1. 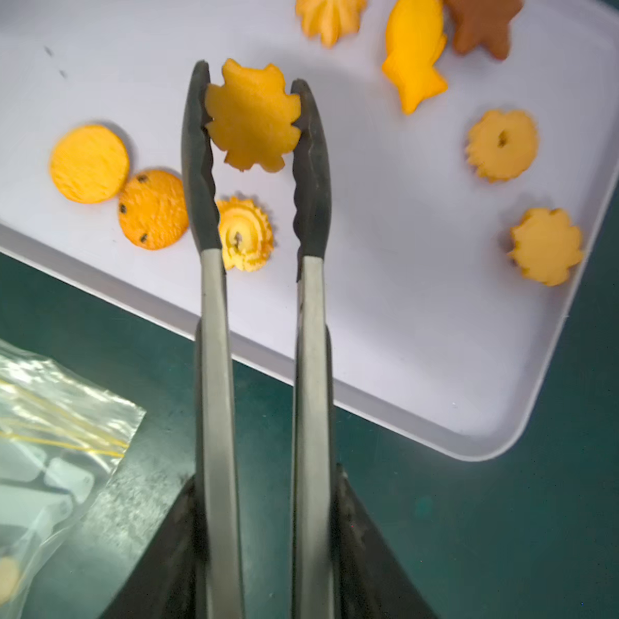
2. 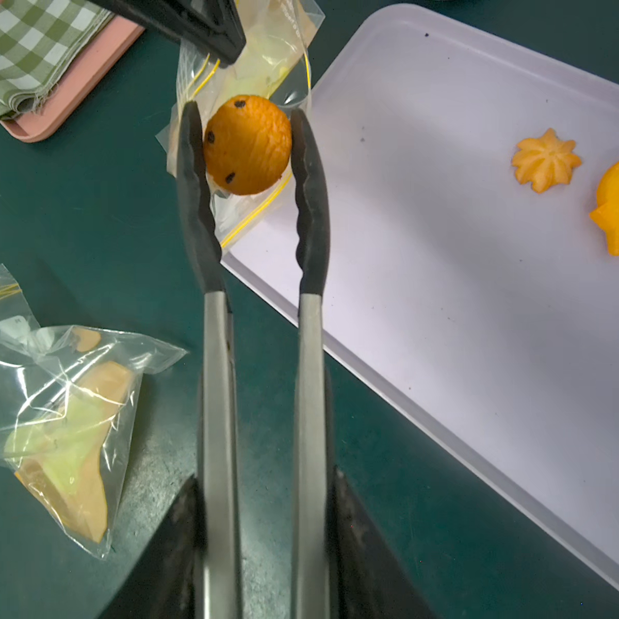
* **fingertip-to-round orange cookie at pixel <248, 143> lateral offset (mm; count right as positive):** -6
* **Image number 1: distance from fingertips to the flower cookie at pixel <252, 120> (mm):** 113
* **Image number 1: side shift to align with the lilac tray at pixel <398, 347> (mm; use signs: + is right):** +80
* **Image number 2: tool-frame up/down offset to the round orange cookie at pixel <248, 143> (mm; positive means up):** +80
